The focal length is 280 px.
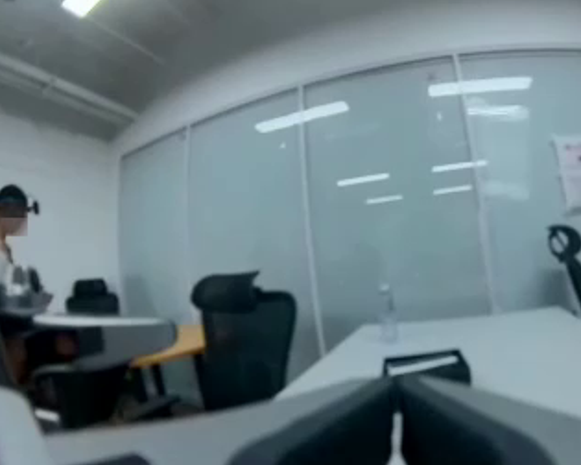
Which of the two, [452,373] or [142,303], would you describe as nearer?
[452,373]

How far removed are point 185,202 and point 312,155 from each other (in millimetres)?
1203

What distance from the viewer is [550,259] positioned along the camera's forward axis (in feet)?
3.483

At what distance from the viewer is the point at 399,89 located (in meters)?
1.589

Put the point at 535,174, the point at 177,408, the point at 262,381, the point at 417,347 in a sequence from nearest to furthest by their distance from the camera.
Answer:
the point at 417,347 → the point at 262,381 → the point at 535,174 → the point at 177,408

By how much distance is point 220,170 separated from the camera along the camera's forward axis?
2.258 metres

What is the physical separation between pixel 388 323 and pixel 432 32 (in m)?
1.920

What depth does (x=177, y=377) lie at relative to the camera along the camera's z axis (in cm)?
238.0

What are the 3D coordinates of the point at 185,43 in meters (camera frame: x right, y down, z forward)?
(-1.235, -1.954, 2.775)

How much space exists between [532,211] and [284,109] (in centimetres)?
180.0

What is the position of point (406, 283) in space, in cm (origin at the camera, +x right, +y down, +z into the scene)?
(65.6, 29.8, 148.2)

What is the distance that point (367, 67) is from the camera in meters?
1.695

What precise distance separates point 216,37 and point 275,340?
2.803 m

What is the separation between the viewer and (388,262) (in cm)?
154.6

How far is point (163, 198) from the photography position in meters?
2.601

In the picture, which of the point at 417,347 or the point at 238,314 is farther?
the point at 238,314

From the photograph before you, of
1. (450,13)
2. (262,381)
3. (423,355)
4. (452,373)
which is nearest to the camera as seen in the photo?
(452,373)

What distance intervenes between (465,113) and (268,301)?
151.6cm

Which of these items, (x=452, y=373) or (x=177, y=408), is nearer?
(x=452, y=373)

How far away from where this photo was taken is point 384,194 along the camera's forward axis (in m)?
1.586

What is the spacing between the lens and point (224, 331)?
3.963ft

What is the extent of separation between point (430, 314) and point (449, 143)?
1041 mm

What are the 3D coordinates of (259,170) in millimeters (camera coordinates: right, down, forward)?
(-234, -441, 2064)
